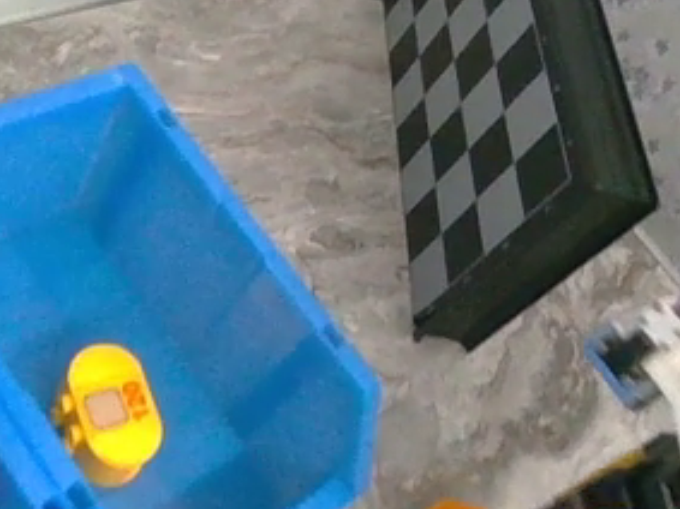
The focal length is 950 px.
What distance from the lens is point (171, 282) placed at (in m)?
0.511

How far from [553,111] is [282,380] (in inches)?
8.25

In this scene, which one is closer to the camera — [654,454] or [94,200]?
[654,454]

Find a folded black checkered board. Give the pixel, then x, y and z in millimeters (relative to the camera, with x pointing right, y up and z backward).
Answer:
(513, 75), at (103, 108, -571)

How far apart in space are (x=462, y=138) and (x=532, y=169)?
8.9 centimetres

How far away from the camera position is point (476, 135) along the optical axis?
594mm

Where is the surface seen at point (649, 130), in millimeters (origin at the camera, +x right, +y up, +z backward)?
(266, 107, -823)

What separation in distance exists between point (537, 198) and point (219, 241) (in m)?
0.177

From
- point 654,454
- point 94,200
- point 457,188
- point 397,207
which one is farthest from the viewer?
point 397,207

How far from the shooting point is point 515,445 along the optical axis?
1.980ft

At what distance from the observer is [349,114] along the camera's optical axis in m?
0.693

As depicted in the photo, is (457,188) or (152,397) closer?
(152,397)

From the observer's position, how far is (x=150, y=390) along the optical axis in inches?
19.87

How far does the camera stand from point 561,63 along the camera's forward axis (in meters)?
0.531

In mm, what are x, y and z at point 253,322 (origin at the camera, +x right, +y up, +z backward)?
(-44, -34, -472)

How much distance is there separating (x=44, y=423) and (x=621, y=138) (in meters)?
0.327

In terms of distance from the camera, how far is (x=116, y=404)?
455mm

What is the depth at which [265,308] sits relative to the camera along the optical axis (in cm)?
45.9
